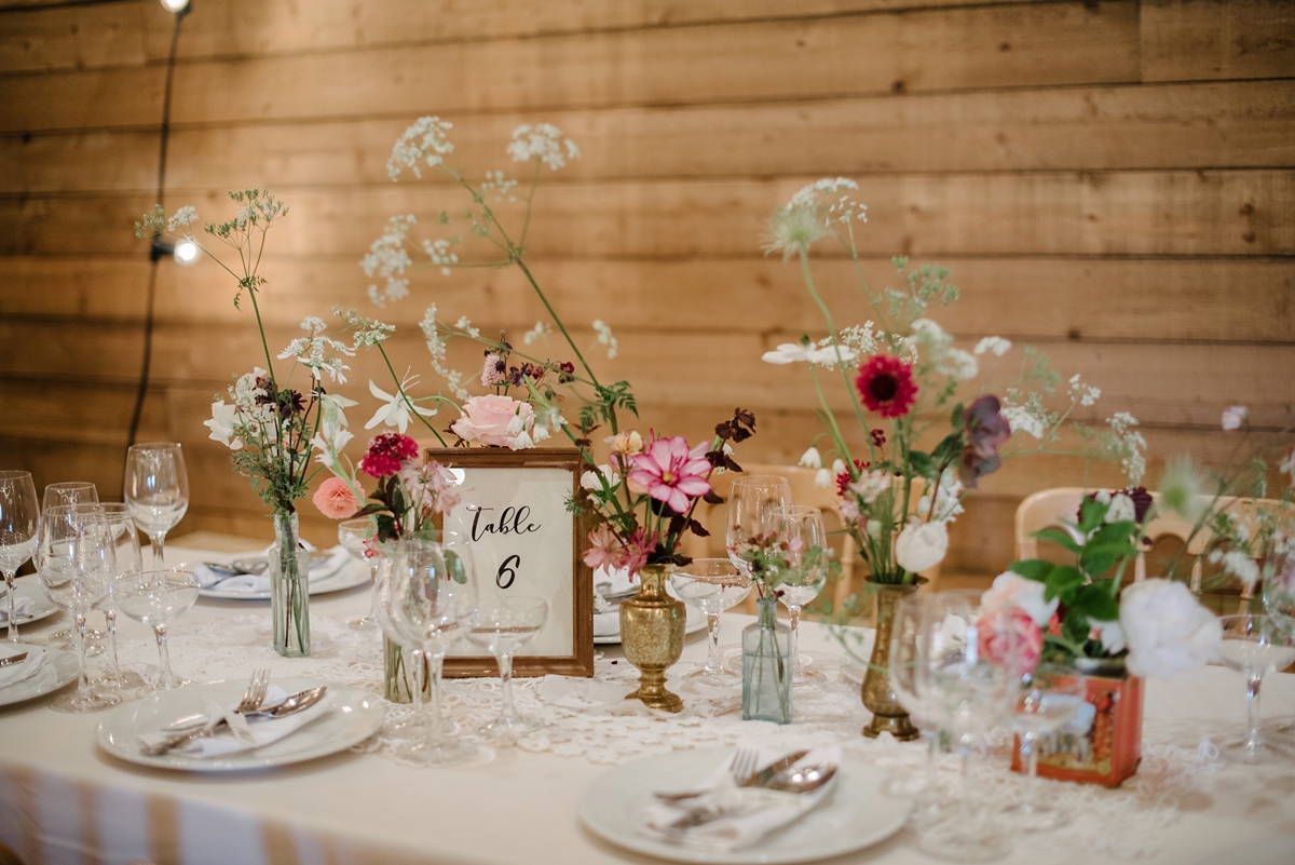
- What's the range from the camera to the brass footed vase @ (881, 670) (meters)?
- That's 1.480 meters.
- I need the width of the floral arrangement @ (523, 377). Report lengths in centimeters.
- 34.2 centimeters
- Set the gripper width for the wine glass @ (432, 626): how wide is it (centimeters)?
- That'd be about 6.9 centimeters.
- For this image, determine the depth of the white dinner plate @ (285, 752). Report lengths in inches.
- It's 56.9 inches away.
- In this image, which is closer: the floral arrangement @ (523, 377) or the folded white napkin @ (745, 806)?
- Closer: the folded white napkin
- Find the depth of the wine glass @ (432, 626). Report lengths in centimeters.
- Maybe 146.8 centimeters.
